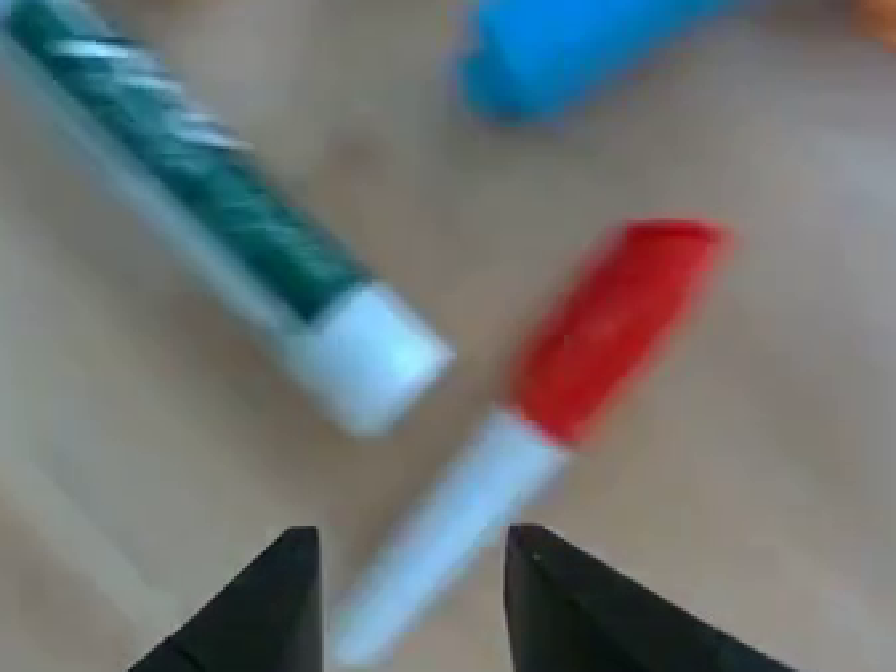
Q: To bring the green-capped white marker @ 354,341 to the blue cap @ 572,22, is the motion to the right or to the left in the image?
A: right
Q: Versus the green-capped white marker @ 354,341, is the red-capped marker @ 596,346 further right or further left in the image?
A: right
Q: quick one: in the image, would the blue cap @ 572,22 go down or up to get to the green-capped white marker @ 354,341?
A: down
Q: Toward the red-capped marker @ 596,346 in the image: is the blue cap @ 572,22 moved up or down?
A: down
